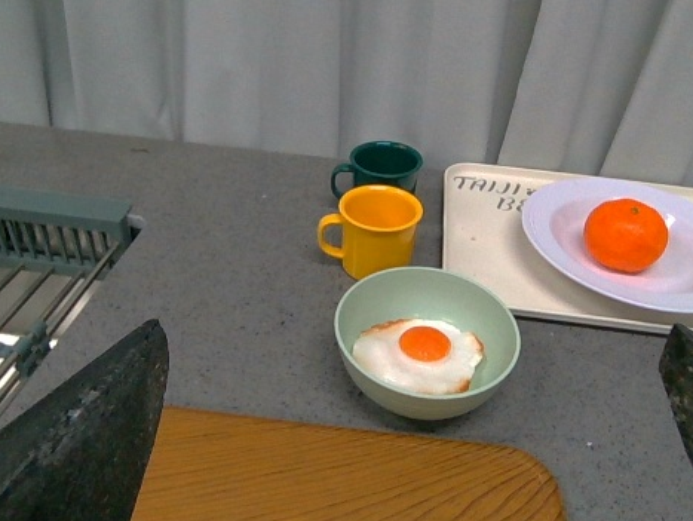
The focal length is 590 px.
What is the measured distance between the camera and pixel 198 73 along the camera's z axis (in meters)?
0.719

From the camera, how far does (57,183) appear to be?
68.9 cm

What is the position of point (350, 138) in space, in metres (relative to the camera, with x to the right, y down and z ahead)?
(0.006, -0.156, 0.751)

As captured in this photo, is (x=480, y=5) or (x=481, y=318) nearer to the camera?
(x=481, y=318)

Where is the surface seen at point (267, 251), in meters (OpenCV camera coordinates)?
(-0.078, -0.009, 0.590)

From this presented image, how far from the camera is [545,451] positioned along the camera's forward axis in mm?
411

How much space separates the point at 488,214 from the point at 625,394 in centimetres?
26.2

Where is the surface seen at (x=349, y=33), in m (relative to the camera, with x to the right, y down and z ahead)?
(0.004, -0.264, 0.676)

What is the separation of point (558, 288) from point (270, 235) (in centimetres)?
29.0

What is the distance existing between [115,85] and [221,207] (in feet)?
0.803

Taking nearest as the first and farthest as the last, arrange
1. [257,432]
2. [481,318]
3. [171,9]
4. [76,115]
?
[257,432] < [481,318] < [171,9] < [76,115]

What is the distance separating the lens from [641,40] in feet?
2.062

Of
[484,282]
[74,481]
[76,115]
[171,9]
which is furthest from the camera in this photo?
[76,115]

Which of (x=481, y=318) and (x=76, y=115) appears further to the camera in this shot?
(x=76, y=115)

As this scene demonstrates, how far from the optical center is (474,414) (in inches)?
17.13

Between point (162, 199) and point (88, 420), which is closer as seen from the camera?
point (88, 420)

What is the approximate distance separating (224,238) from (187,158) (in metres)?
0.198

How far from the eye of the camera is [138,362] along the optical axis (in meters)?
0.087

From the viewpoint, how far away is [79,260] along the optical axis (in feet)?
2.162

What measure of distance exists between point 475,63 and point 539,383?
1.229ft

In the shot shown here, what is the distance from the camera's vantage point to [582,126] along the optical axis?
2.266ft

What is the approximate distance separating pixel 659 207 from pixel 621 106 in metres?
0.125

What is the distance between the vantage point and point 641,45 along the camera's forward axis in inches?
24.83
